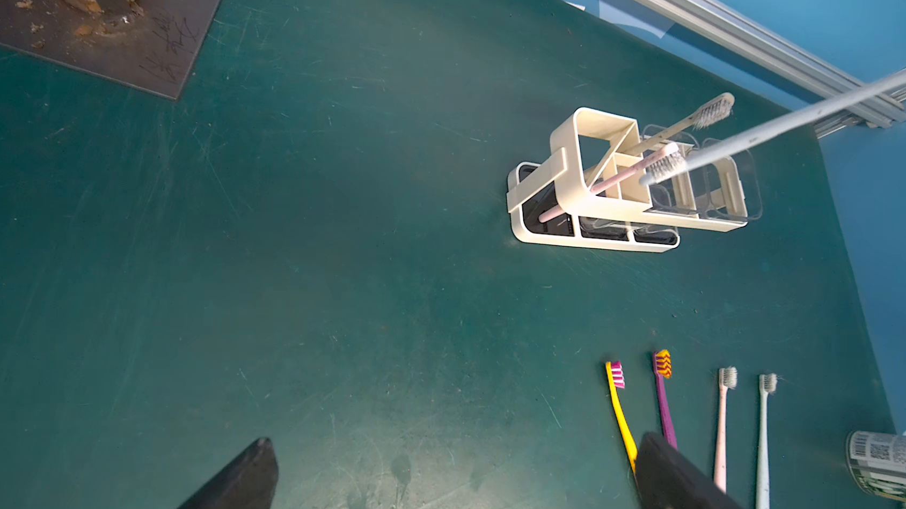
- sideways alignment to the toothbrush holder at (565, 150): right: 9.3 cm
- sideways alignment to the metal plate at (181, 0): left: 23.8 cm
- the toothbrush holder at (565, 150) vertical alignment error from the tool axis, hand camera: up: 1.3 cm
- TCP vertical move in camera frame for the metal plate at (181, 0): up
